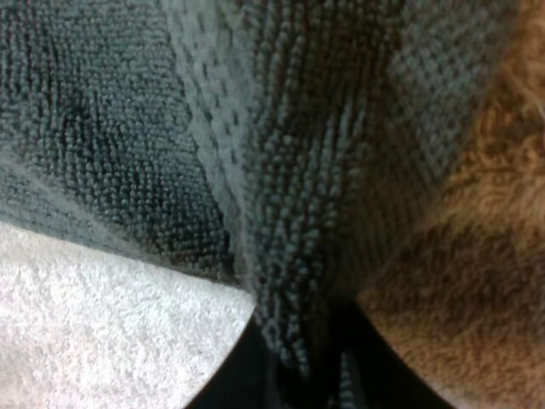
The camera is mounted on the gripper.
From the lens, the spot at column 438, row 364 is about 131 mm away.
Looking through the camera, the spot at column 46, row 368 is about 203 mm away.
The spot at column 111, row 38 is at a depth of 135 mm.
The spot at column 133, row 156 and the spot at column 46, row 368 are 109 mm apart.
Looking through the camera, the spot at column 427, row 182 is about 113 mm away.
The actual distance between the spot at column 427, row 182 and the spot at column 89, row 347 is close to 136 mm.
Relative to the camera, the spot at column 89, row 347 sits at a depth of 187 mm.
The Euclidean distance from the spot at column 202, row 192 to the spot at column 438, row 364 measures 75 mm.
